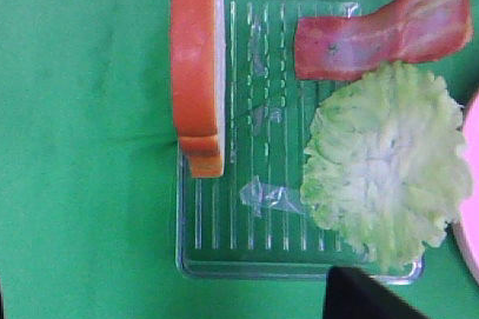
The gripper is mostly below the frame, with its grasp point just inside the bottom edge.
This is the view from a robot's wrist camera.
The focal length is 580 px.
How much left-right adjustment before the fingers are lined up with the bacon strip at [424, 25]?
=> 14.7 centimetres right.
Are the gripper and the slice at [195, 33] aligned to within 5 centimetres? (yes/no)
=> Yes.
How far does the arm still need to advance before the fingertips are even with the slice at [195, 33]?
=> 13.3 centimetres.
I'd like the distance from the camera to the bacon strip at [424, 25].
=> 32.1 centimetres.
